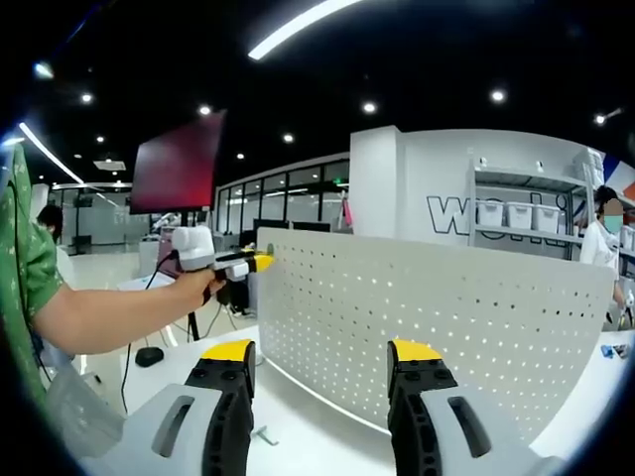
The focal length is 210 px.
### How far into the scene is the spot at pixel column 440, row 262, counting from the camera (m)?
It's about 0.235 m away.

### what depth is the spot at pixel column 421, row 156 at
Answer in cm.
Approximately 240.3 cm.

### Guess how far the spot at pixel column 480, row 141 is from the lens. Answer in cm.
Estimated at 182.3 cm.

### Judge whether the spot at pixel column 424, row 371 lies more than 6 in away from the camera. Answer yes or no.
No.

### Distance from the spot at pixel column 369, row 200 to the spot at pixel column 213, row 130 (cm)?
Just about 230.7 cm.

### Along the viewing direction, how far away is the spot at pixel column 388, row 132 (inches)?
I'd estimate 94.3 in.

